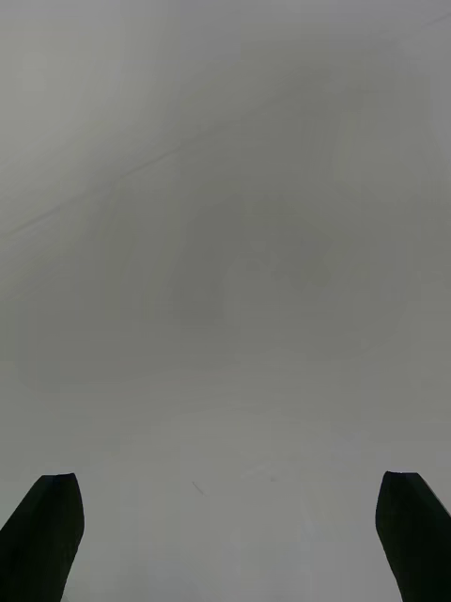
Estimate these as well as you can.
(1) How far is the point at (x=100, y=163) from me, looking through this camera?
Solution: ~35.5 centimeters.
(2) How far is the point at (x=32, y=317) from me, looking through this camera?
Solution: ~34.3 centimeters.
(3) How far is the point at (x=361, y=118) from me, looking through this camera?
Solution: ~28.7 centimeters.
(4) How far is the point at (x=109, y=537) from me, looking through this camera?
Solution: ~28.2 centimeters.
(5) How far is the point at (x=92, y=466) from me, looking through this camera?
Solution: ~29.7 centimeters.
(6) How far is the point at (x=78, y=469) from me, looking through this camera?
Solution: ~30.0 centimeters.
